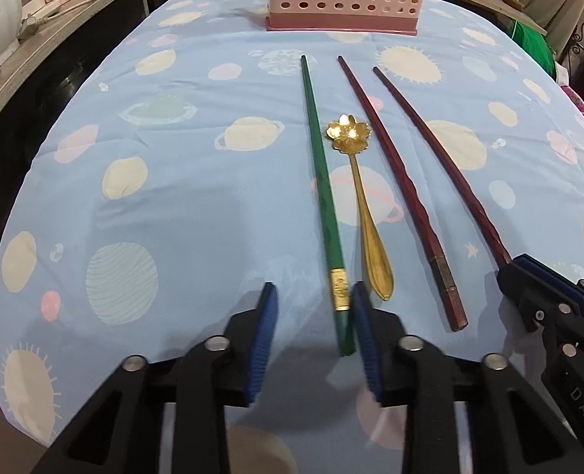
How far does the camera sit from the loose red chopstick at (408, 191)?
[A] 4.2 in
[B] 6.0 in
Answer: [B] 6.0 in
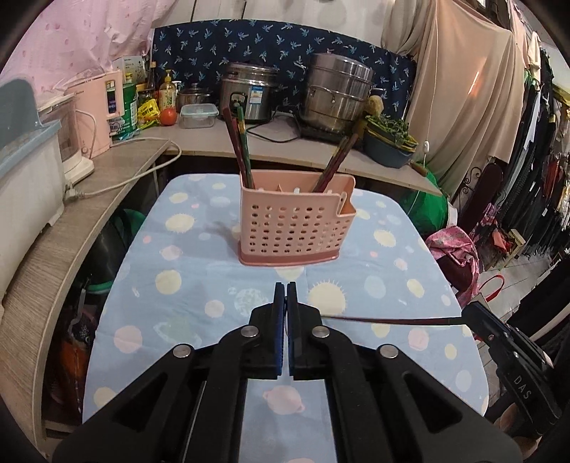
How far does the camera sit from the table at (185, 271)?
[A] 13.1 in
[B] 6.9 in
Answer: [A] 13.1 in
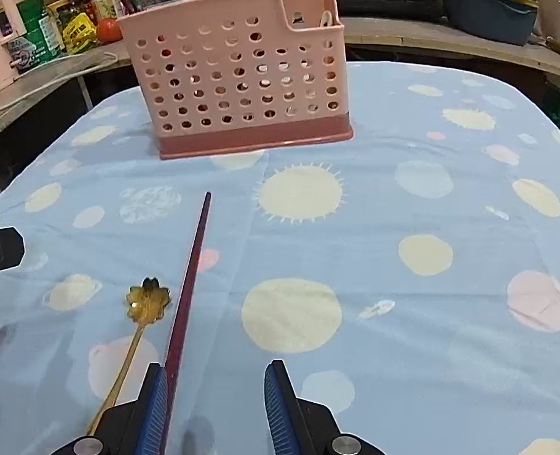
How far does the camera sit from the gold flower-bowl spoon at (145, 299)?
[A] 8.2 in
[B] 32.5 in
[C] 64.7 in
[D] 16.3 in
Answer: [A] 8.2 in
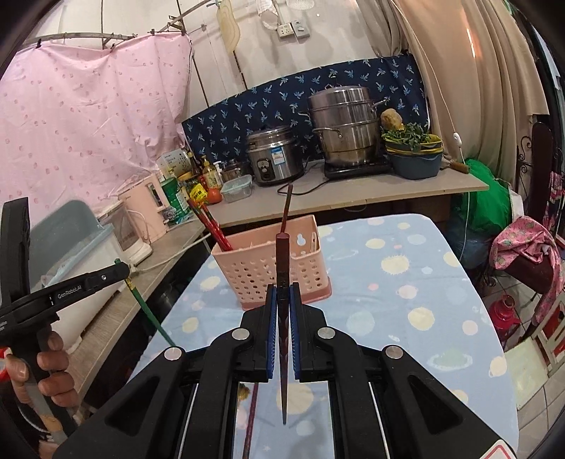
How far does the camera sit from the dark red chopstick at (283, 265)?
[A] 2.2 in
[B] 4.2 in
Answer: [B] 4.2 in
